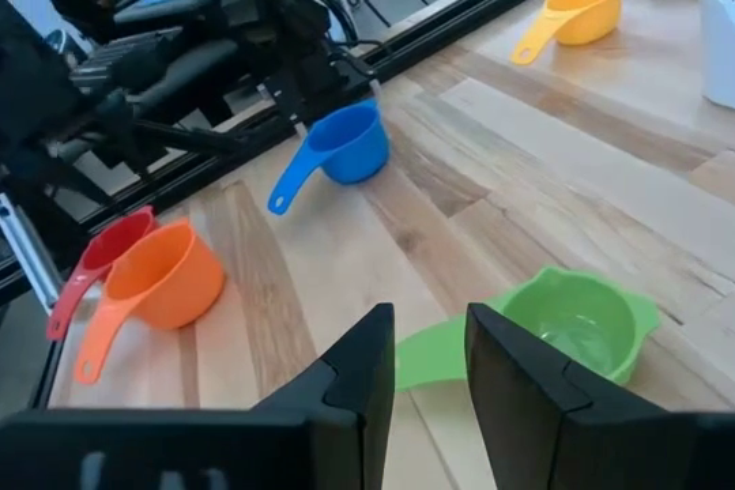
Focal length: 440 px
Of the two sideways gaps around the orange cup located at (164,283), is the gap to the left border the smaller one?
yes
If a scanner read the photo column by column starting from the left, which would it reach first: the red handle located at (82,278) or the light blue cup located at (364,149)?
the red handle
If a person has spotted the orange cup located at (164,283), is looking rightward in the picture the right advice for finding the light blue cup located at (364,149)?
yes
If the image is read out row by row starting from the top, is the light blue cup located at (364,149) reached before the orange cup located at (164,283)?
yes
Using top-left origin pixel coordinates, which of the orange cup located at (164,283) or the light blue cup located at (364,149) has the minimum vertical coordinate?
the light blue cup
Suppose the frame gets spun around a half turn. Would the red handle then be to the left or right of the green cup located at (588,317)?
right
